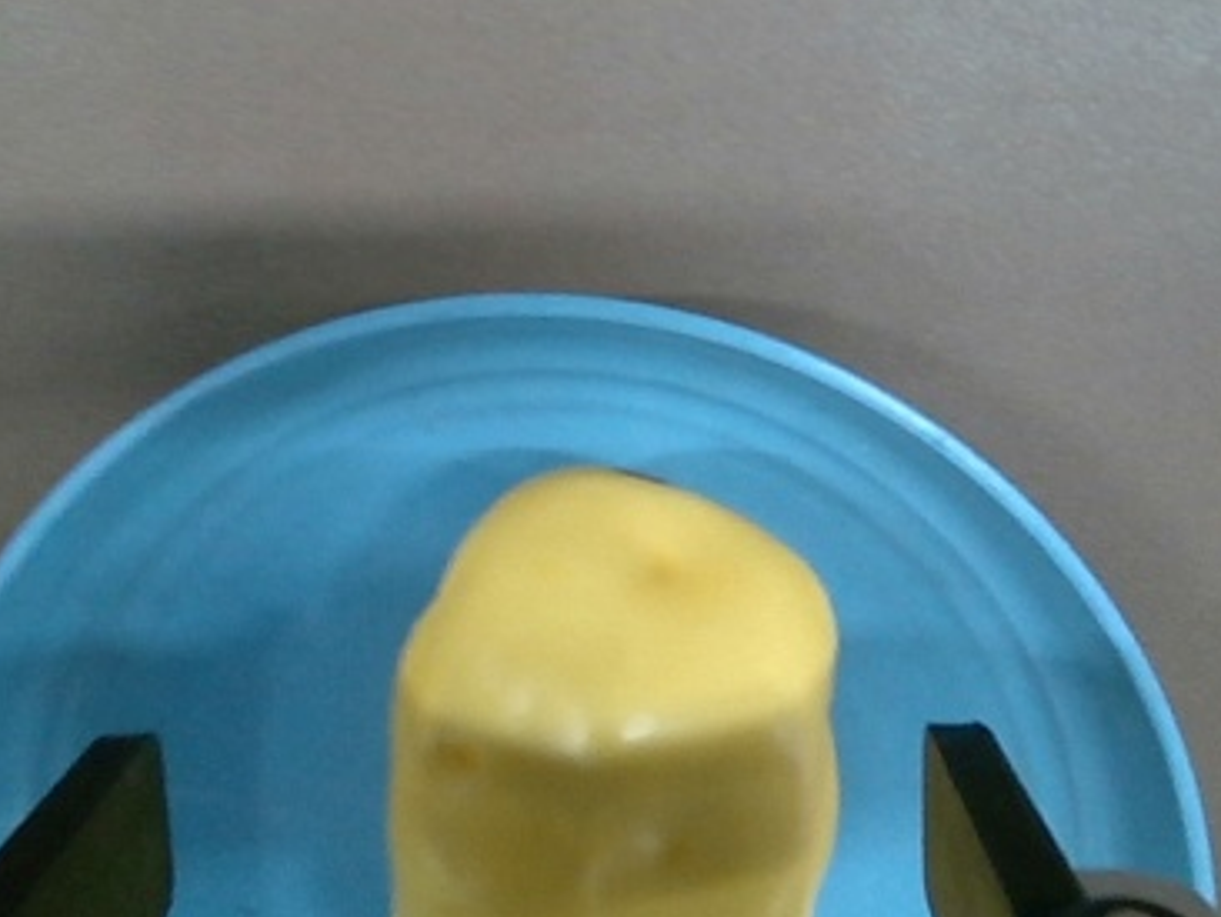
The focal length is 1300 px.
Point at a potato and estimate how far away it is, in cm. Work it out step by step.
Pixel: (618, 805)
Opposite edges: (391, 785), (839, 785)
Span in the image = 839 - 391 = 448 px
Physical span ≈ 5.8 cm
Distance from the camera = focal length * physical span / span in the image = 1300 * 5.8 / 448 = 16.8 cm
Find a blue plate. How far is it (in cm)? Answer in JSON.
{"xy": [225, 571], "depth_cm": 20.2}
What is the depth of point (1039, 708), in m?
0.189
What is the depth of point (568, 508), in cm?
17.3
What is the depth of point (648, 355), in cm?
18.3
